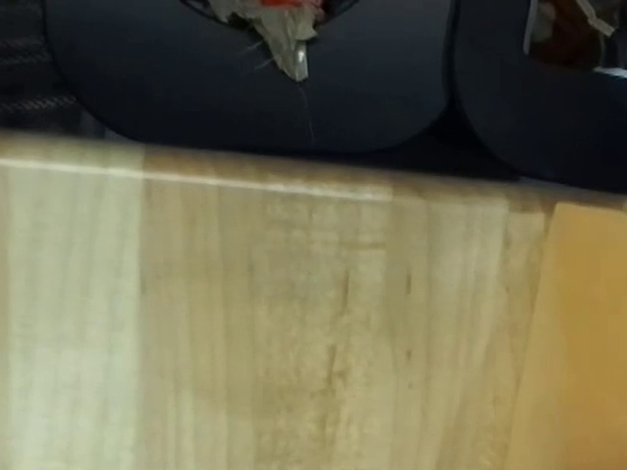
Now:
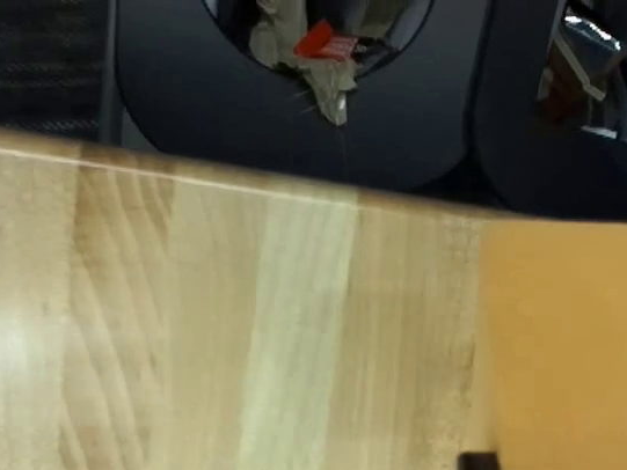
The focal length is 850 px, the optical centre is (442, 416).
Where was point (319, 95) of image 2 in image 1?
[274, 47]
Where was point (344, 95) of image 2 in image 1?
[303, 45]
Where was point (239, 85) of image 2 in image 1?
[183, 42]
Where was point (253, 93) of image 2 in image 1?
[199, 50]
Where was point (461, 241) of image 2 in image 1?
[299, 214]
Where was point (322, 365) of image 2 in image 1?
[117, 399]
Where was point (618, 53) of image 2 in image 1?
out of view
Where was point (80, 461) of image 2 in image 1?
out of view
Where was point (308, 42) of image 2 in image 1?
out of view
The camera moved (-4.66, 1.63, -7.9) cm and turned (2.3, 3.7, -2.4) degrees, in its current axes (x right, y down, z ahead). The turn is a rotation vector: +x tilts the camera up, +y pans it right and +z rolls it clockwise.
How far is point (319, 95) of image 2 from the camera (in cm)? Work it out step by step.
Match in image 1: (274, 47)
Lens distortion: small
With the camera's turn undone = (274, 47) rotated by (-2.3, -3.7, 2.4) degrees = (234, 74)
Disparity in x = 234 - 319 = -85 px
Pixels from centre = 234 - 442 = -208 px
Depth = (focal length × move right - pixels from centre × move ahead) / disparity = (850 × (-4.66) - (-208) × (-7.9)) / (-85) = (-3961 - 1643.2) / (-85) = -5604.2 / (-85) = 65.9 cm
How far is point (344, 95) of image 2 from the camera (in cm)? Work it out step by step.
Match in image 1: (303, 45)
Lens distortion: small
With the camera's turn undone = (303, 45) rotated by (-2.3, -3.7, 2.4) degrees = (264, 74)
Disparity in x = 264 - 344 = -80 px
Pixels from centre = 264 - 442 = -178 px
Depth = (focal length × move right - pixels from centre × move ahead) / disparity = (850 × (-4.66) - (-178) × (-7.9)) / (-80) = (-3961 - 1406.2) / (-80) = -5367.2 / (-80) = 67.1 cm
